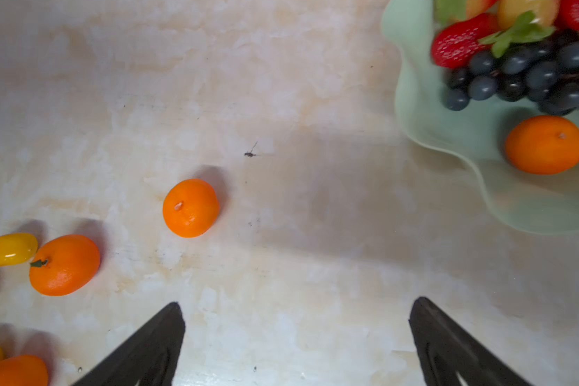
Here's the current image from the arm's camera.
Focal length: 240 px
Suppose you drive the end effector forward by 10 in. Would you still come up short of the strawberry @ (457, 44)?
no
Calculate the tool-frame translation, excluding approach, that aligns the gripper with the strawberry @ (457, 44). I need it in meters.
Move 0.14 m right and 0.09 m up.
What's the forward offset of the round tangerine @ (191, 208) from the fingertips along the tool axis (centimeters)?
Roughly 9 cm ahead of the tips.
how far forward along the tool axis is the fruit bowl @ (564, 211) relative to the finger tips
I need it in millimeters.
45 mm along the approach axis.
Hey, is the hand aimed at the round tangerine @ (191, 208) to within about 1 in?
no
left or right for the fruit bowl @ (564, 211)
Right, that's it.
